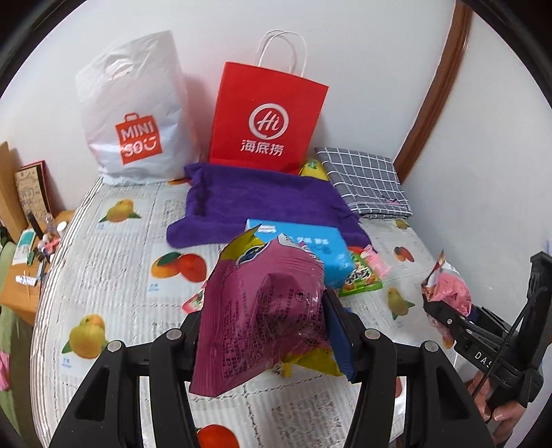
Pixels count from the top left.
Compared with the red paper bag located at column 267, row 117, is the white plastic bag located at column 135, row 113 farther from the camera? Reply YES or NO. NO
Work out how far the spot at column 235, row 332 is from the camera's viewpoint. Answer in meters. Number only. 0.081
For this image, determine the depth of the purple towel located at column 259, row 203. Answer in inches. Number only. 17.3
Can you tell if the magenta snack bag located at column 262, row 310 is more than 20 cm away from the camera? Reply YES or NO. NO
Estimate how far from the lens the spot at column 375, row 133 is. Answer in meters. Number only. 0.599
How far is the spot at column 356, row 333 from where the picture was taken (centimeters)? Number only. 7.7
